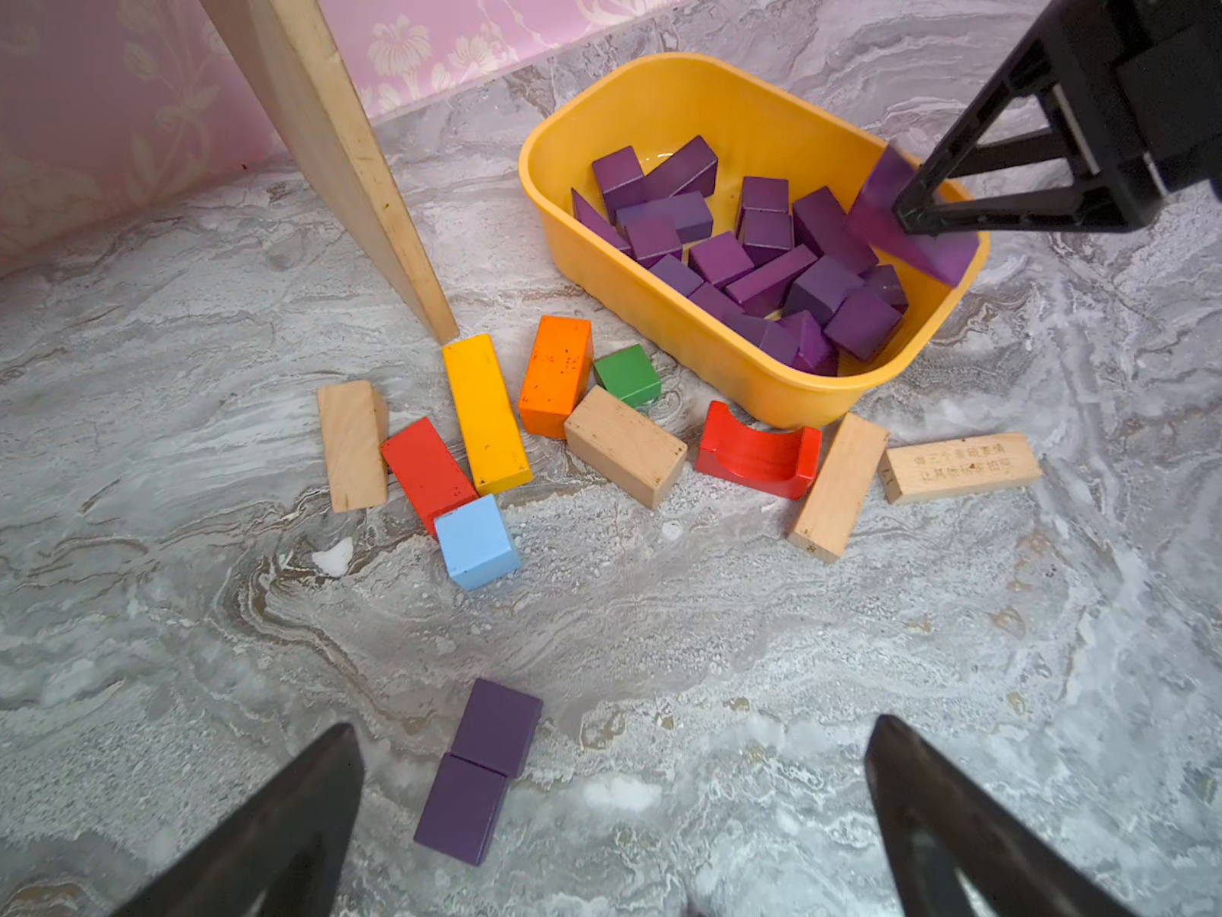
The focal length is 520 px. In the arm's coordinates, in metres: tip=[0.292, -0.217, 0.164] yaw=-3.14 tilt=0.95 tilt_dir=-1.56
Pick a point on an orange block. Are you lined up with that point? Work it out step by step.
Orange block: pixel (557, 374)
Where the gripper would land if it went straight down: (618, 737)
Gap right in the picture ≈ -0.032 m
Gap up in the picture ≈ 0.163 m
Picture right, in the arm's axes = (cos(yaw), sin(yaw)) = (cos(-3.14), sin(-3.14)) = (-1.000, -0.002)
Picture up, in the arm's axes = (-sin(yaw), cos(yaw)) = (0.002, -1.000)
Move = gap right × picture right + gap up × picture up = -0.032 × (-1.000, -0.002) + 0.163 × (0.002, -1.000) = (0.032, -0.163) m
New position = tip + move = (0.292, -0.217) + (0.032, -0.163) = (0.324, -0.380) m
Distance to move = √(0.032² + (-0.163)²) = 0.166 m
Lined up (within 0.02 m)? 0.166 ≥ 0.02, so no
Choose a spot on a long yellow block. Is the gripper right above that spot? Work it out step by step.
Long yellow block: pixel (481, 403)
Where the gripper would land if it went straight down: (618, 737)
Gap right in the picture ≈ -0.076 m
Gap up in the picture ≈ 0.156 m
Picture right, in the arm's axes = (cos(yaw), sin(yaw)) = (cos(-3.14), sin(-3.14)) = (-1.000, -0.002)
Picture up, in the arm's axes = (-sin(yaw), cos(yaw)) = (0.002, -1.000)
Move = gap right × picture right + gap up × picture up = -0.076 × (-1.000, -0.002) + 0.156 × (0.002, -1.000) = (0.076, -0.156) m
New position = tip + move = (0.292, -0.217) + (0.076, -0.156) = (0.368, -0.373) m
Distance to move = √(0.076² + (-0.156)²) = 0.174 m
Lined up (within 0.02 m)? 0.174 ≥ 0.02, so no
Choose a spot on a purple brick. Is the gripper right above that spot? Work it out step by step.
Purple brick: pixel (461, 810)
Where the gripper would land if it went straight down: (618, 737)
Gap right in the picture ≈ -0.064 m
Gap up in the picture ≈ -0.024 m
Picture right, in the arm's axes = (cos(yaw), sin(yaw)) = (cos(-3.14), sin(-3.14)) = (-1.000, -0.002)
Picture up, in the arm's axes = (-sin(yaw), cos(yaw)) = (0.002, -1.000)
Move = gap right × picture right + gap up × picture up = -0.064 × (-1.000, -0.002) + (-0.024) × (0.002, -1.000) = (0.064, 0.024) m
New position = tip + move = (0.292, -0.217) + (0.064, 0.024) = (0.356, -0.193) m
Distance to move = √(0.064² + 0.024²) = 0.068 m
Lined up (within 0.02 m)? 0.068 ≥ 0.02, so no
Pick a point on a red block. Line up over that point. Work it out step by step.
Red block: pixel (420, 460)
Where the gripper would land if it went straight down: (618, 737)
Gap right in the picture ≈ -0.106 m
Gap up in the picture ≈ 0.123 m
Picture right, in the arm's axes = (cos(yaw), sin(yaw)) = (cos(-3.14), sin(-3.14)) = (-1.000, -0.002)
Picture up, in the arm's axes = (-sin(yaw), cos(yaw)) = (0.002, -1.000)
Move = gap right × picture right + gap up × picture up = -0.106 × (-1.000, -0.002) + 0.123 × (0.002, -1.000) = (0.106, -0.123) m
New position = tip + move = (0.292, -0.217) + (0.106, -0.123) = (0.398, -0.340) m
Distance to move = √(0.106² + (-0.123)²) = 0.162 m
Lined up before moving (within 0.02 m)? 0.162 ≥ 0.02, so no
